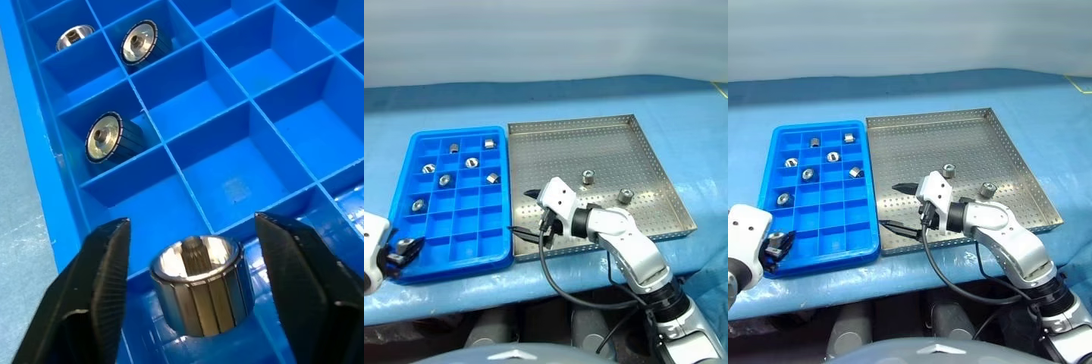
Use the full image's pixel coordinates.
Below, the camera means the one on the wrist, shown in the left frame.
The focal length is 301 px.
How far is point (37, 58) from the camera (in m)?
0.215
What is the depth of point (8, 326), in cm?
20.5
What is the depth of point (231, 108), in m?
0.162
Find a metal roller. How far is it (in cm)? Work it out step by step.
Pixel: (204, 292)
Edge pixels: (158, 297), (247, 275)
Size in the image = sqrt((247 - 158)**2 + (297 - 275)**2) = 92 px
Actual size ~ 3.3 cm
Depth = focal length * actual size / size in the image = 301 * 3.3 / 92 = 10.8 cm
